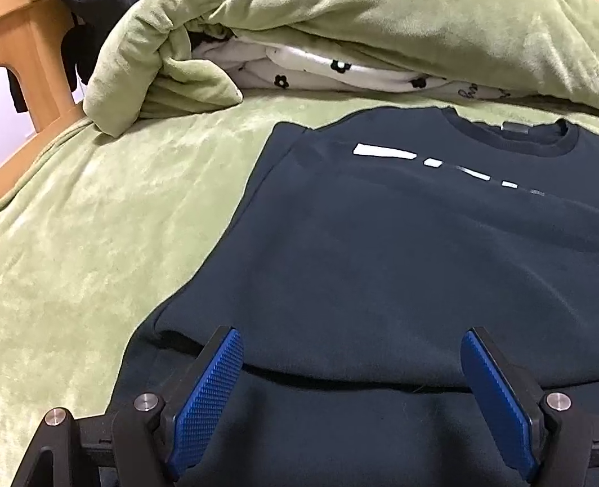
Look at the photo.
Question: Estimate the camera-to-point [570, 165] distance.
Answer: Somewhere near 10 inches.

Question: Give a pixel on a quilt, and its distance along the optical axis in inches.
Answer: [386, 13], 13 inches

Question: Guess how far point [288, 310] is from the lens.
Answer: Looks like 7 inches.

